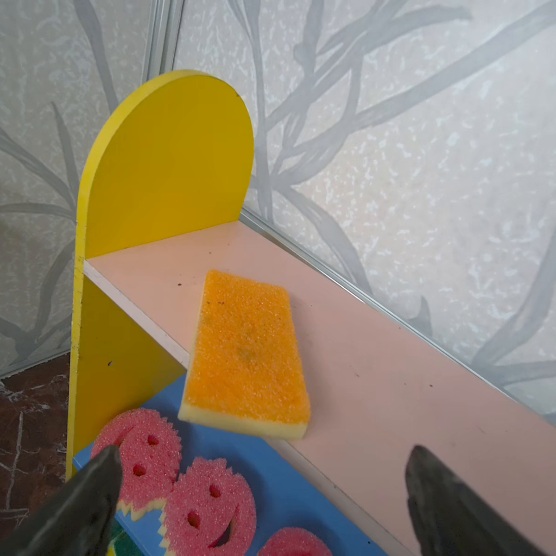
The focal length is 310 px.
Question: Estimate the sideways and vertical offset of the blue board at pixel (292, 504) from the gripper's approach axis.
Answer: 4.5 cm to the right; 34.3 cm down

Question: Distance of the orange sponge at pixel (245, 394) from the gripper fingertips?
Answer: 7.5 cm

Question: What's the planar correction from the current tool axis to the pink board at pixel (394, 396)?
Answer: 10.3 cm to the right; 9.2 cm down

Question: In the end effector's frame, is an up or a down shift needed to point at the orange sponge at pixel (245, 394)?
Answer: down

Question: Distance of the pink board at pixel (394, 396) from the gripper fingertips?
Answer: 17.7 cm

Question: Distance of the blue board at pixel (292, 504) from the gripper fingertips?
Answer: 39.0 cm

